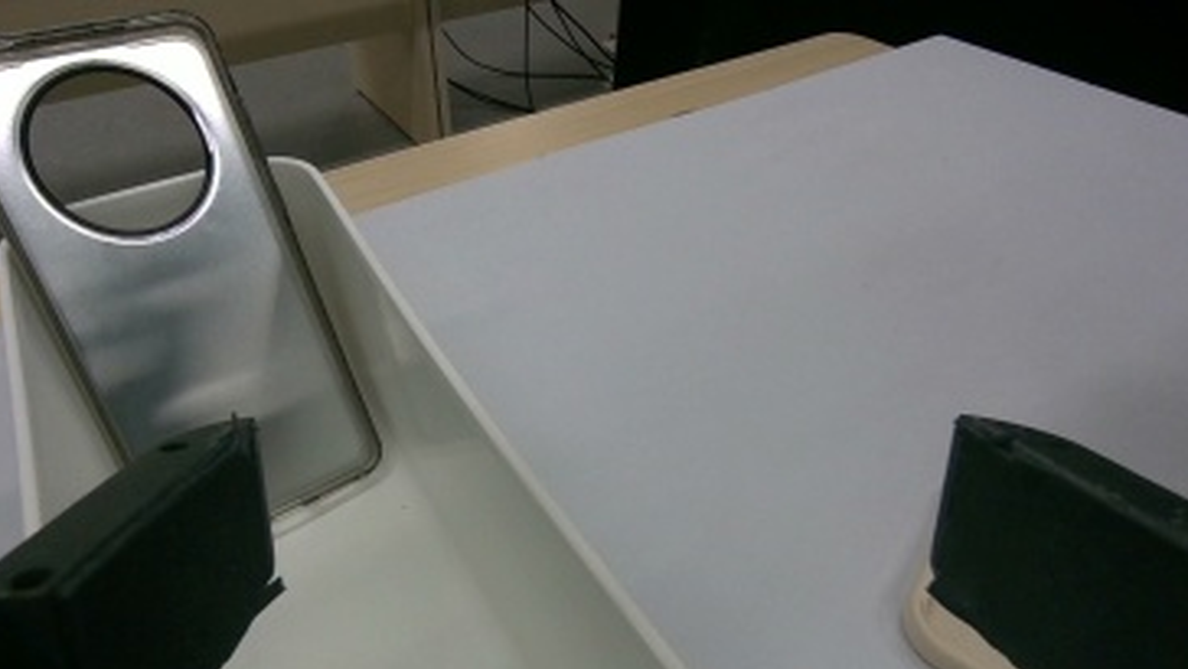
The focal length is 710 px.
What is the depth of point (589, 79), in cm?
210.3
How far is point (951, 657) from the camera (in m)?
0.217
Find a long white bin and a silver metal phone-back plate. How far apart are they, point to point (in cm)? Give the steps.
Long white bin: at (452, 660), depth ≈ 21.6 cm
Silver metal phone-back plate: at (181, 308), depth ≈ 23.1 cm
Offset in the image plane ≈ 14.2 cm
Depth offset = 23.1 - 21.6 = 1.5 cm
Total distance = √(offset in the image plane² + depth offset²) = √(14.2² + 1.5²) = 14.3 cm
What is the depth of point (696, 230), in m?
0.389
